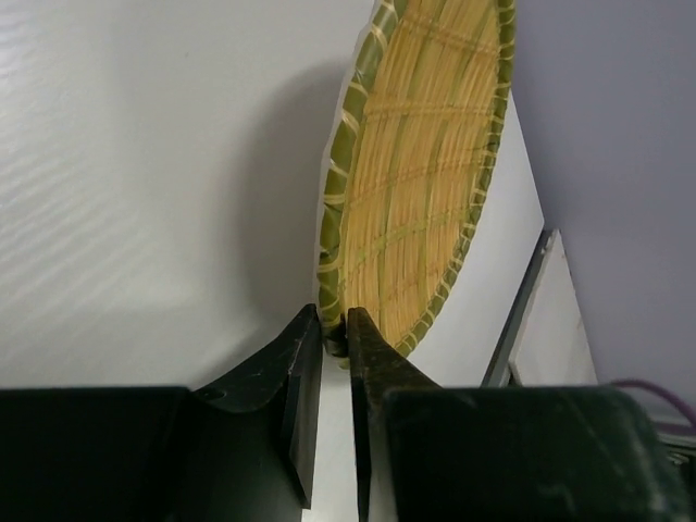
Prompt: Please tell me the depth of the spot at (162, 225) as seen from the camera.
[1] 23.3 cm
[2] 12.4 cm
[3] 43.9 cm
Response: [2] 12.4 cm

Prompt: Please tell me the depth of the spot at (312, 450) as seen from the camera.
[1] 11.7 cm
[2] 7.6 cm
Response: [1] 11.7 cm

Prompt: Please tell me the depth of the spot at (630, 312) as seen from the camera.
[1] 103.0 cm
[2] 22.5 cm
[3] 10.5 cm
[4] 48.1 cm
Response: [4] 48.1 cm

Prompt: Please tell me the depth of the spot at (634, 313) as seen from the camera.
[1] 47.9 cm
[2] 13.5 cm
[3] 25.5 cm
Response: [1] 47.9 cm

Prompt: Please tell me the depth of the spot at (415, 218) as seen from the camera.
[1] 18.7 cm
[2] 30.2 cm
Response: [1] 18.7 cm

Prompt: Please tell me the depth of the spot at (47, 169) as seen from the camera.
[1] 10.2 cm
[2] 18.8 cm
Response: [1] 10.2 cm

